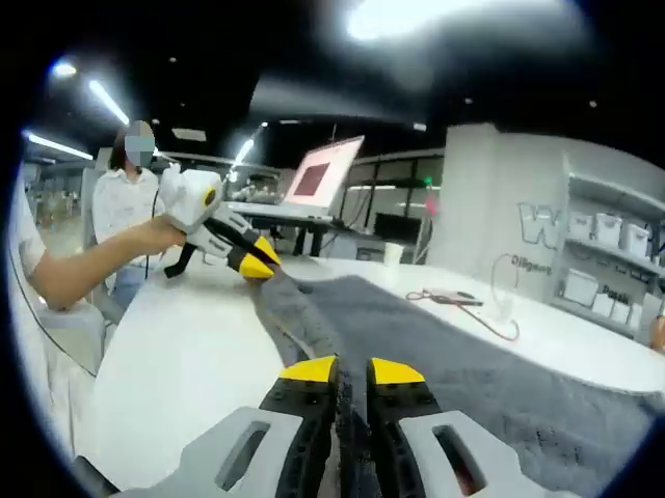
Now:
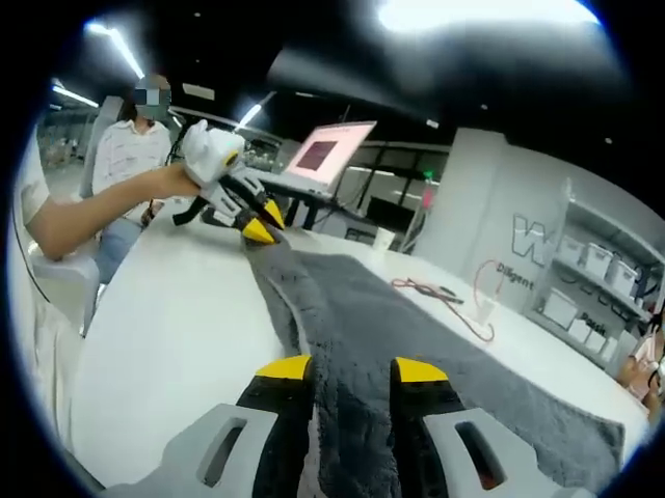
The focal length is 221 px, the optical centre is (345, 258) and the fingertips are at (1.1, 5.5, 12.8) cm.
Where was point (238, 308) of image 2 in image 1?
[241, 347]
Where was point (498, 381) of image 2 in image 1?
[528, 380]
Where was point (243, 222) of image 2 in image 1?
[237, 260]
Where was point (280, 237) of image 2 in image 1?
[277, 269]
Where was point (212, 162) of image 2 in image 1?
[190, 205]
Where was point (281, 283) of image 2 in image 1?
[285, 316]
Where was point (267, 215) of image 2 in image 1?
[259, 250]
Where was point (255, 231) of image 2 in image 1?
[251, 268]
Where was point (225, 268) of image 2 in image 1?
[228, 307]
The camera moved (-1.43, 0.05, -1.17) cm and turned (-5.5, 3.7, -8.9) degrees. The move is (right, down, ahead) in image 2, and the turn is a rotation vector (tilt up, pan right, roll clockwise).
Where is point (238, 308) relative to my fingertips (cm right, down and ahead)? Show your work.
Same point in image 1: (241, 347)
Lens distortion: too large to triangulate
Estimated depth ~ 18.9 cm
Right of the camera ~ -10.3 cm
Down from the camera ~ 4.8 cm
From the fingertips = (right, down, depth) - fingertips = (-10.3, 4.8, 18.9) - (1.1, 5.5, 12.8) = (-11.4, -0.7, 6.1) cm
Would the fingertips close on that exact spot? no
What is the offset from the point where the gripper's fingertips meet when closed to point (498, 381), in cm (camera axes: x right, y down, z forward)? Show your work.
Same point in image 1: (528, 380)
Lens distortion: too large to triangulate
Estimated depth ~ 19.5 cm
Right of the camera ~ 19.2 cm
Down from the camera ~ 15.5 cm
From the fingertips = (right, down, depth) - fingertips = (19.2, 15.5, 19.5) - (1.1, 5.5, 12.8) = (18.1, 10.0, 6.7) cm
Would the fingertips close on that exact spot? no
